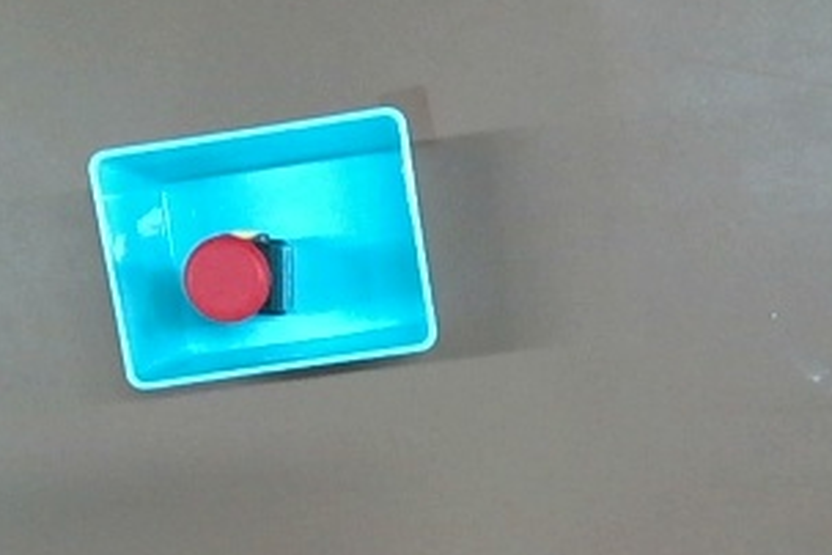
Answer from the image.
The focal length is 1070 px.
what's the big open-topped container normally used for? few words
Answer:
holding or storing small items
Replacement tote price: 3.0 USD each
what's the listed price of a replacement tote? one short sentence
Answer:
A replacement tote is listed at 3.0 USD.
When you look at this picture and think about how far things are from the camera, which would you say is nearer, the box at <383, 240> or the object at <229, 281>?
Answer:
The object at <229, 281>
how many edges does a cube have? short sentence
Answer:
A cube has 12 edges.
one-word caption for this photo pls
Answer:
Bin
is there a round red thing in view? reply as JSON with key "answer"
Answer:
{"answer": "yes"}
